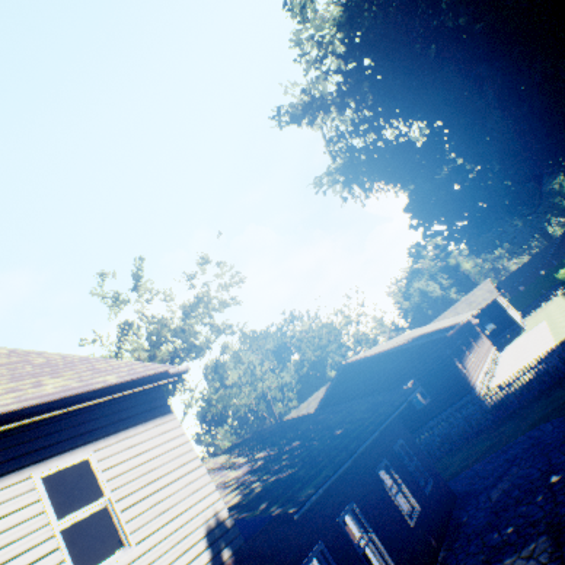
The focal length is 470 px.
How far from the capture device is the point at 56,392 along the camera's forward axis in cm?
783

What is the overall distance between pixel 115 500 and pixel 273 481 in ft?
13.4

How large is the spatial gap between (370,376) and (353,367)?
1216 mm

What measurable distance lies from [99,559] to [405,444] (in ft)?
32.9

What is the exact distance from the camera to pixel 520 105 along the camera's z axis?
2555 cm

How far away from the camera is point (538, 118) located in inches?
990

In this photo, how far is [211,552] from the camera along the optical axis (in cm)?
820

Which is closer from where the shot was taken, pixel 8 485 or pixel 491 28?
pixel 8 485

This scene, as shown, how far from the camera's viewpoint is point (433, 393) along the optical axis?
28.5 m

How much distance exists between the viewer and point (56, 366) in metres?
10.1

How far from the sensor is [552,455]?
1419 centimetres

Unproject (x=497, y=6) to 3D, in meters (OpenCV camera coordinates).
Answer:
(11.41, -14.74, 23.52)

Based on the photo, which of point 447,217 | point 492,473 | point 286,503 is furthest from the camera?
point 447,217

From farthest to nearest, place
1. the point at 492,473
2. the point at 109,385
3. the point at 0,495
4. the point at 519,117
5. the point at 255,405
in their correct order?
the point at 255,405 → the point at 519,117 → the point at 492,473 → the point at 109,385 → the point at 0,495

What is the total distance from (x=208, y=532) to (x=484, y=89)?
25.5 meters

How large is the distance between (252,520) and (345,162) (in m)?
25.9

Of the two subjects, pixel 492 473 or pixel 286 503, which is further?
pixel 492 473

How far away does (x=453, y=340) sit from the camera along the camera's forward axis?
3421cm

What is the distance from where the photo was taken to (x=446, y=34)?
23592 mm

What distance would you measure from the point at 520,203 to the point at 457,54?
10.7m

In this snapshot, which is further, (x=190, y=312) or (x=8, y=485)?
(x=190, y=312)

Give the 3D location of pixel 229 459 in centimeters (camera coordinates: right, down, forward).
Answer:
(-167, 538, 1516)

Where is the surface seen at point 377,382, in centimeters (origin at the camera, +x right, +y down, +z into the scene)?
(593, 598, 3002)
